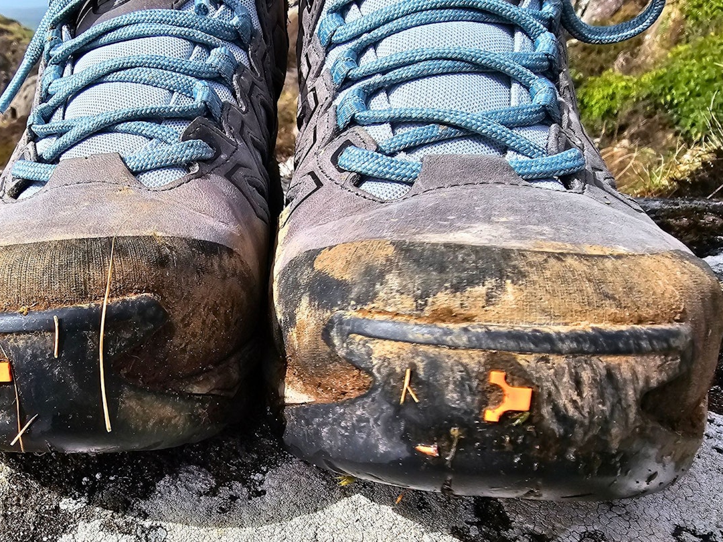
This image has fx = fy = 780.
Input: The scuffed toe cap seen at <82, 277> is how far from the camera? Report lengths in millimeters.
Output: It's 211 millimeters away.
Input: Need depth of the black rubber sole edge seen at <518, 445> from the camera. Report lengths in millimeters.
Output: I'd say 190 millimeters.
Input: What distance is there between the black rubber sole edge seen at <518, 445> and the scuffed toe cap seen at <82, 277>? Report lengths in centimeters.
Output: 12.0 centimeters
